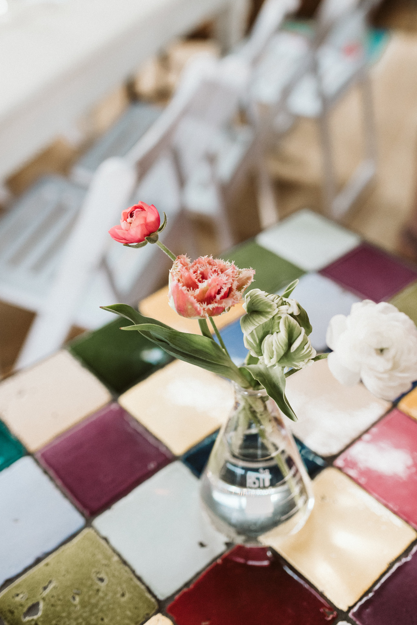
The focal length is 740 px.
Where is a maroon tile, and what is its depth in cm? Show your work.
Pixel: (103, 459)
Edges: (51, 474), (161, 442)
Apparent size = sqrt((161 - 51)^2 + (474 - 442)^2) = 115 px
True size ≈ 10.3 cm
Distance = focal length * true size / apparent size = 740 * 10.3 / 115 = 66.3 cm
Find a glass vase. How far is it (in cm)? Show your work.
Pixel: (256, 473)
Edges: (251, 391), (258, 535)
Apparent size = sqrt((258 - 251)^2 + (535 - 391)^2) = 144 px
True size ≈ 11.4 cm
Distance = focal length * true size / apparent size = 740 * 11.4 / 144 = 58.6 cm
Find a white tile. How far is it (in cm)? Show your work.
Pixel: (163, 530)
Edges: (150, 479), (175, 590)
Apparent size = sqrt((175 - 150)^2 + (590 - 479)^2) = 114 px
True size ≈ 9.5 cm
Distance = focal length * true size / apparent size = 740 * 9.5 / 114 = 61.7 cm
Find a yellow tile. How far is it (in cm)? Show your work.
Pixel: (180, 404)
Edges: (123, 406), (232, 402)
Apparent size = sqrt((232 - 123)^2 + (406 - 402)^2) = 109 px
True size ≈ 10.4 cm
Distance = focal length * true size / apparent size = 740 * 10.4 / 109 = 70.6 cm
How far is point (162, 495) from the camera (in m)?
0.639
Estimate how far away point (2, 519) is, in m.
0.631
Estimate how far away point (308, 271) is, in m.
0.848
